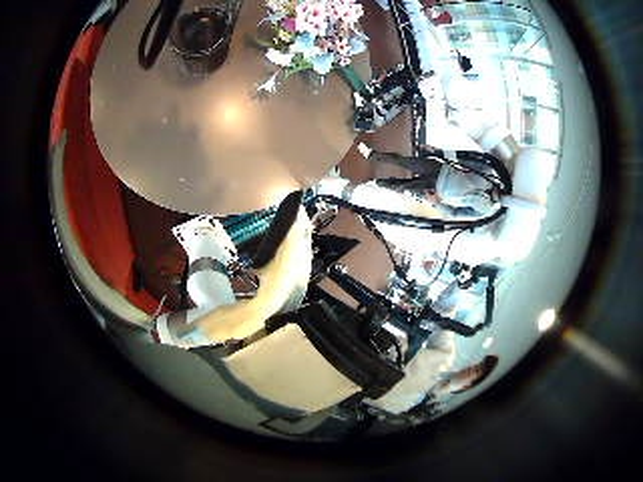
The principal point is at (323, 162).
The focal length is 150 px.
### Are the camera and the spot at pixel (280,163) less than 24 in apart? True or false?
True.

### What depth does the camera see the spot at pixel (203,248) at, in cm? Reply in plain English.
The spot at pixel (203,248) lies at roughly 27.0 cm from the camera.

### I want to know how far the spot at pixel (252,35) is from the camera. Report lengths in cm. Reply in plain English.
The range from the camera to the spot at pixel (252,35) is 27.3 cm.

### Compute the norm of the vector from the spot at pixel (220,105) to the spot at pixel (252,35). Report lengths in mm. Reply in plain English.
The actual distance between the spot at pixel (220,105) and the spot at pixel (252,35) is close to 195 mm.

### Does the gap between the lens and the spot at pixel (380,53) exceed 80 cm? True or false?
True.

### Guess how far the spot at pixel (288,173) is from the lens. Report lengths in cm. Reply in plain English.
The spot at pixel (288,173) is at a depth of 39.4 cm.

